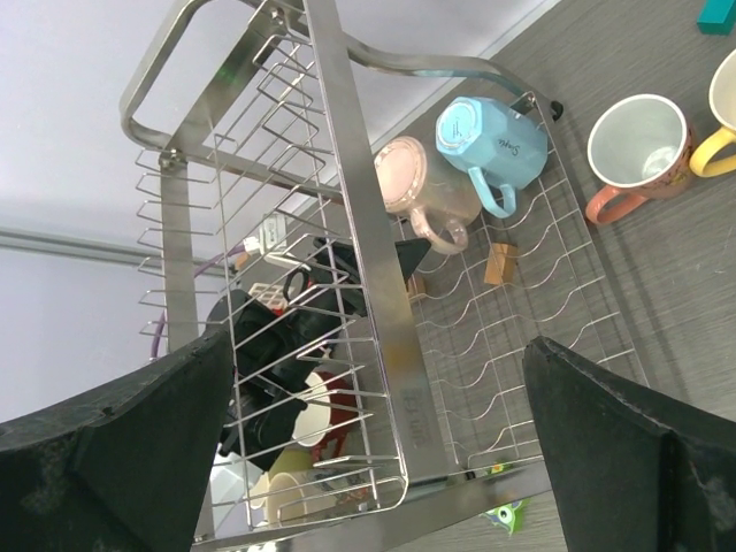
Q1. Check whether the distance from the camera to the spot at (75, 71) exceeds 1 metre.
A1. No.

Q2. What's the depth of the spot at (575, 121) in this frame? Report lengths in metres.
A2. 0.575 metres from the camera.

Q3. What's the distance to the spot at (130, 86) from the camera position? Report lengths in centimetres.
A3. Maybe 43.7 centimetres.

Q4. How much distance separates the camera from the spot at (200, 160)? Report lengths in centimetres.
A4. Roughly 51.5 centimetres.

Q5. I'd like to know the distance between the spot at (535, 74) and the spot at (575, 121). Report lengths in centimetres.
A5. 9.4 centimetres or so.

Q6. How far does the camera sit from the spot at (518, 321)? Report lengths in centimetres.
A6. The spot at (518, 321) sits about 59.8 centimetres away.

